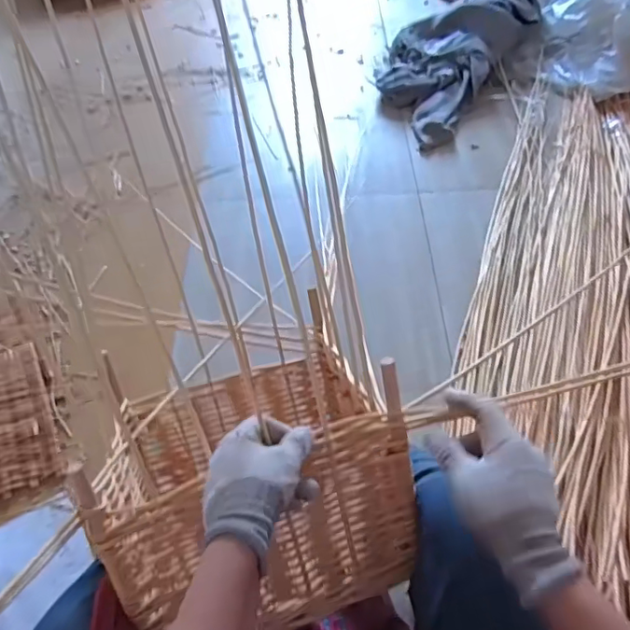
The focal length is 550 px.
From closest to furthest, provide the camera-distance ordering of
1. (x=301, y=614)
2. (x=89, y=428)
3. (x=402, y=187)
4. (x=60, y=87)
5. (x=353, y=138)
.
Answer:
(x=301, y=614) < (x=89, y=428) < (x=402, y=187) < (x=353, y=138) < (x=60, y=87)

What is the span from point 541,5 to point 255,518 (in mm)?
1936

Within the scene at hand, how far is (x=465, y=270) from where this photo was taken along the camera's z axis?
1.282m

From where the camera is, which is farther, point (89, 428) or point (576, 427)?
point (89, 428)

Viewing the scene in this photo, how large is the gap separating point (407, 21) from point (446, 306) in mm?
1240

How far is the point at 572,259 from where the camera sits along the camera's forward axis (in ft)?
3.992

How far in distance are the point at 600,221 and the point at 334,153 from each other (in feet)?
2.319

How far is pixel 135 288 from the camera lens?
139.8 cm

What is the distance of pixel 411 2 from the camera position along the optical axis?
6.675ft

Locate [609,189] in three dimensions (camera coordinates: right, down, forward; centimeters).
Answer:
(72.5, -30.9, 136.4)

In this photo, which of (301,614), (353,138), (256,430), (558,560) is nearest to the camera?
(558,560)

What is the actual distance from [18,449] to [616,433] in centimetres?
109.7

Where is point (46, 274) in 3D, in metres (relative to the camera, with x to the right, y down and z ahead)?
(-0.643, -0.096, 1.300)

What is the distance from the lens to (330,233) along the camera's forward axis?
3.477 feet

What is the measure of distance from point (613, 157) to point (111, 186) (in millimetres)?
1349

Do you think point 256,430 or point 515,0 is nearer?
point 256,430

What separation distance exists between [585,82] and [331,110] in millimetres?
745

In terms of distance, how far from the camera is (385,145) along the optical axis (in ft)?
5.132

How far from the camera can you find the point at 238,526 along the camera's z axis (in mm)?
408

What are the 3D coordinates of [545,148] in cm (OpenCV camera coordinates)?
(62.3, -44.9, 149.1)

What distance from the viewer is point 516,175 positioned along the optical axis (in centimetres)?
144.6

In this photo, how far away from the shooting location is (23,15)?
208.8 cm

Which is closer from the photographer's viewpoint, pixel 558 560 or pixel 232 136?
pixel 558 560
